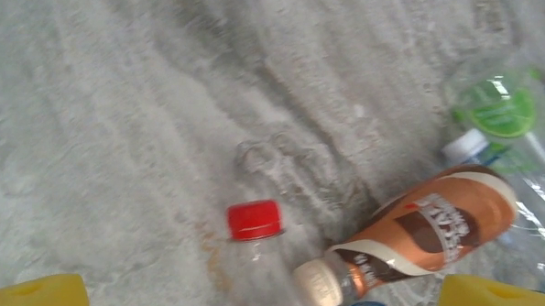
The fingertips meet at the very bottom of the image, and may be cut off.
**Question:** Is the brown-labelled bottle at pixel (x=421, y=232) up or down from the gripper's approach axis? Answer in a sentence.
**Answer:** Shift down.

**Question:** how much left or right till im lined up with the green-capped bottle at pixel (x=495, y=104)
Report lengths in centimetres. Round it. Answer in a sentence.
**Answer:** It comes to 19 cm right.

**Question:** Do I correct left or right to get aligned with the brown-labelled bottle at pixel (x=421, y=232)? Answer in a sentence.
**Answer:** I'd say right.

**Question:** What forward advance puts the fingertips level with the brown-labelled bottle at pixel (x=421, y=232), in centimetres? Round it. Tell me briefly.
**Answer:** Approximately 12 cm.

